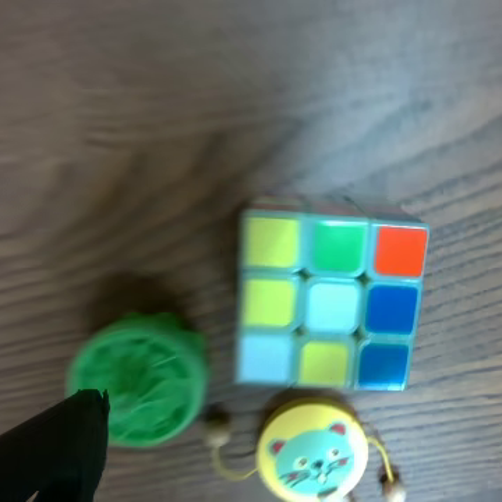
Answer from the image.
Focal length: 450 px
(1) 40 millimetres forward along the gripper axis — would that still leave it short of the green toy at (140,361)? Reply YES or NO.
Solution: YES.
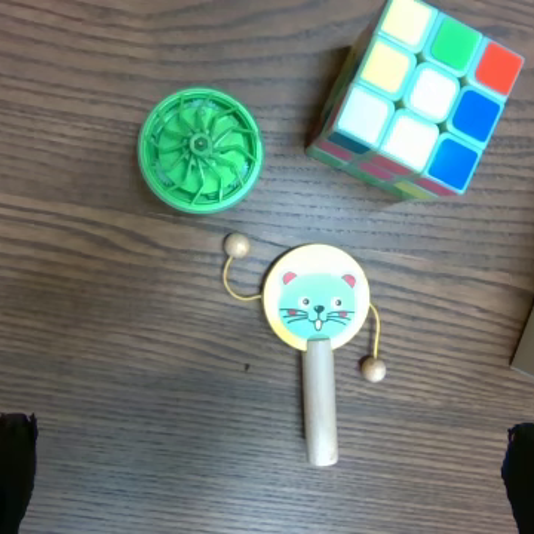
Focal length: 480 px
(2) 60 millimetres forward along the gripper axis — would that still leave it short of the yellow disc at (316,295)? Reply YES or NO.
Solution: YES.
